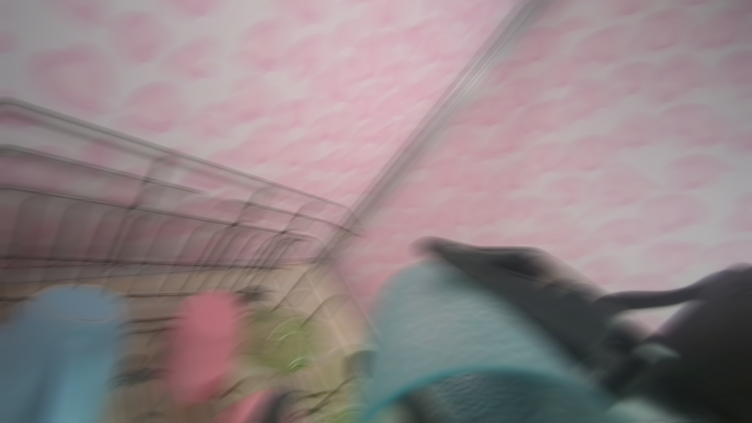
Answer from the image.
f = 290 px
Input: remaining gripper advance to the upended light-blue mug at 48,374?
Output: 76 millimeters
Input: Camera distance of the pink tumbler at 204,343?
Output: 277 millimeters
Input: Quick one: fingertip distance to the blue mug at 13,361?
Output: 244 millimeters
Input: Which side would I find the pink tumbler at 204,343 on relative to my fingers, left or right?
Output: left
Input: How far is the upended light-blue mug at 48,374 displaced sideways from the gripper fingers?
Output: 199 millimeters left
